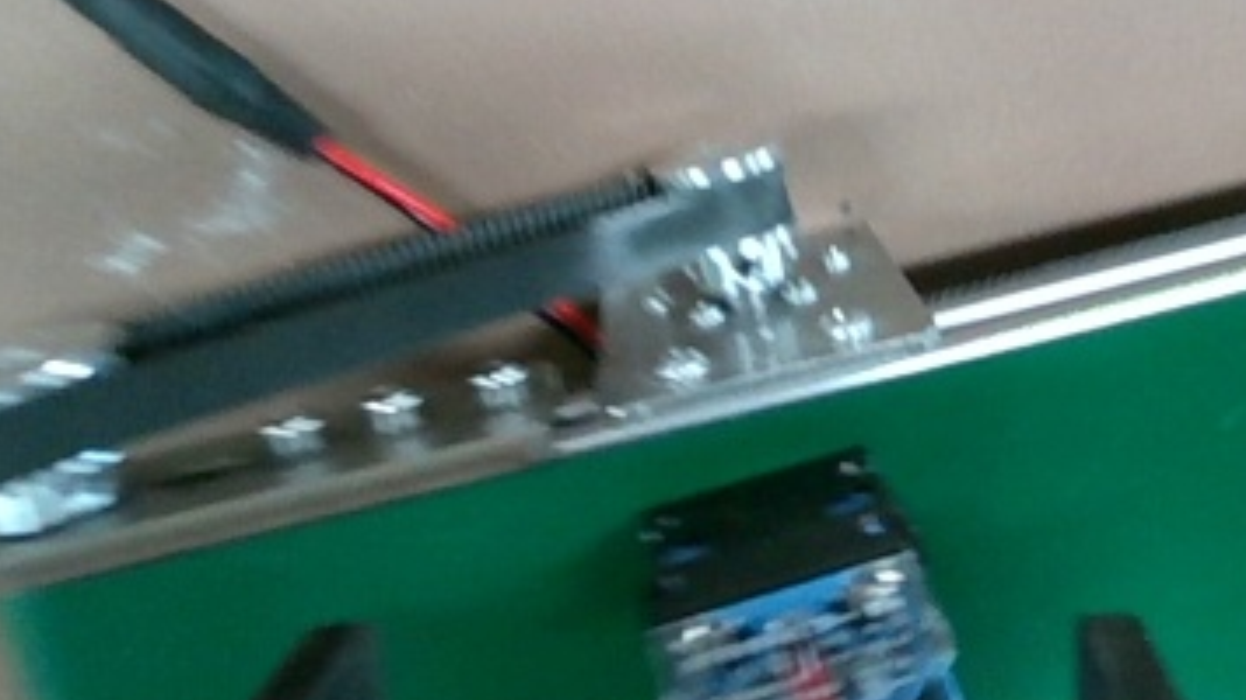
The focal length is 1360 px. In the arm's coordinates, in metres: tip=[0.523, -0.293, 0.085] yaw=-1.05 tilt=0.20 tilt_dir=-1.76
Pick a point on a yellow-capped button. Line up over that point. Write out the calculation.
Yellow-capped button: at (799, 680)
Where the gripper would land: (734, 664)
Offset right in the image ~ 0.007 m
Offset up in the image ~ 0.000 m
Image right, in the arm's axes = (cos(yaw), sin(yaw)) = (cos(-1.05), sin(-1.05)) = (0.498, -0.867)
Image up, in the arm's axes = (-sin(yaw), cos(yaw)) = (0.867, 0.498)
Move = offset right * image right + offset up * image up = 0.007 * (0.498, -0.867) + 0.000 * (0.867, 0.498) = (0.003, -0.006) m
Target = tip + move = (0.523, -0.293) + (0.003, -0.006) = (0.526, -0.299) m
Distance to move = sqrt(0.003**2 + (-0.006)**2) = 0.007 m
Already lined up (within 0.02 m)? 0.007 < 0.02, so yes
